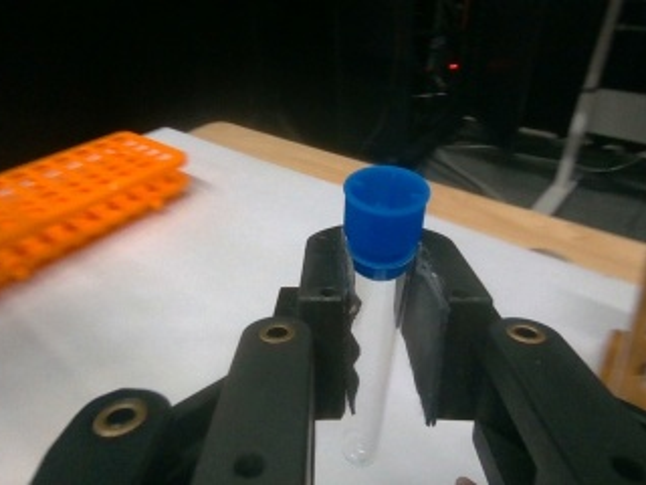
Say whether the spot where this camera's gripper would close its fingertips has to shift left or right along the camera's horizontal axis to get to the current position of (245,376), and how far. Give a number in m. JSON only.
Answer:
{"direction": "left", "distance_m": 0.022}

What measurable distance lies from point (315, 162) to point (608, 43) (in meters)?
1.245

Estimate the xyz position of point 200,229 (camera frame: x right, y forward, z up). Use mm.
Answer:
(-120, 435, 13)

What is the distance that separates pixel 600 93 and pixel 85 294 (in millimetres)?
1627

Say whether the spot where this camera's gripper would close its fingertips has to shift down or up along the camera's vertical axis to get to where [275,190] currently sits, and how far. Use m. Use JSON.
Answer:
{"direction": "up", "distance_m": 0.063}

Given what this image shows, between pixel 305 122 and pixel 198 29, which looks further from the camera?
pixel 305 122

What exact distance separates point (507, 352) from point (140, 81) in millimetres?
1342

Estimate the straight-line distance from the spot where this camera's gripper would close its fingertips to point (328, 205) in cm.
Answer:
35.0

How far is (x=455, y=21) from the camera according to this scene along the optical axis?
6.076 ft

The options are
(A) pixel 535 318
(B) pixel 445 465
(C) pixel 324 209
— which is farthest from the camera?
(C) pixel 324 209

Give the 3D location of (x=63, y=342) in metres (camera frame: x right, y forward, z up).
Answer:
(-0.189, 0.323, -0.073)

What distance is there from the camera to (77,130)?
3.568 feet

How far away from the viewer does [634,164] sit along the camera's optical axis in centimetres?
178.3

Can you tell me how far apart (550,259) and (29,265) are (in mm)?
449

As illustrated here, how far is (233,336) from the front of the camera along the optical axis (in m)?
0.320

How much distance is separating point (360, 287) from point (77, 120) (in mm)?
1206

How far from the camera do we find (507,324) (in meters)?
0.071

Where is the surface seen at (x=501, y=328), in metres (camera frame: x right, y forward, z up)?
(0.029, 0.070, -0.014)

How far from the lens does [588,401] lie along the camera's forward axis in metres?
0.054

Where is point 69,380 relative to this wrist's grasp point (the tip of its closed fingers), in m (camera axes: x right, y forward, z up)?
(-0.180, 0.183, -0.086)

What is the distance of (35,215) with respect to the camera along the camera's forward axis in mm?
382

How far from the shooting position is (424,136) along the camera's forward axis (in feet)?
6.101

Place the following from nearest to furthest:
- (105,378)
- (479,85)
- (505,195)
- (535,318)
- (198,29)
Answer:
(105,378) < (535,318) < (198,29) < (505,195) < (479,85)

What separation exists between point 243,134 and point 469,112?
5.599 ft

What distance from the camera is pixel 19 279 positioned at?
0.383 m

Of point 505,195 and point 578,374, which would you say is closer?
point 578,374

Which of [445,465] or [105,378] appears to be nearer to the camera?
[445,465]
